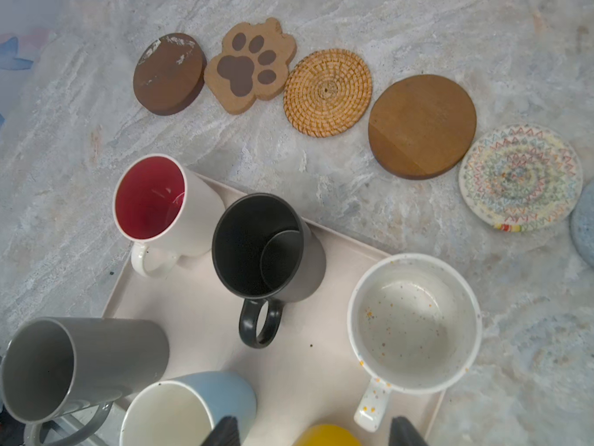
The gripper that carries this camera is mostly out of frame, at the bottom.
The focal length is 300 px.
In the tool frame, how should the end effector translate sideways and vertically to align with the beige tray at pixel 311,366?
Right 1 mm, down 141 mm.
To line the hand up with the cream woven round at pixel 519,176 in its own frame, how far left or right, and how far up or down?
Right 205 mm, up 29 mm.
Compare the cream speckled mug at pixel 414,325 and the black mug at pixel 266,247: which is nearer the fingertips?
The cream speckled mug.
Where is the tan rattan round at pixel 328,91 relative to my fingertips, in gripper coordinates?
Right 22 mm, up 100 mm, forward 338 mm.
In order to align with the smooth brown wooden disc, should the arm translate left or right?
Right.
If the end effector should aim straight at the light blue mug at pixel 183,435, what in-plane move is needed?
Left 118 mm, down 171 mm.
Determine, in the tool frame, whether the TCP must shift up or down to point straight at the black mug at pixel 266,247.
Down.
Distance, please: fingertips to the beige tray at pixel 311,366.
Roughly 221 mm.
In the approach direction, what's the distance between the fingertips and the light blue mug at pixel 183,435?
Roughly 120 mm.
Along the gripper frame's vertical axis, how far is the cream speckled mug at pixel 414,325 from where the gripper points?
Down 89 mm.
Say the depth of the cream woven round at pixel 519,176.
Roughly 288 mm.
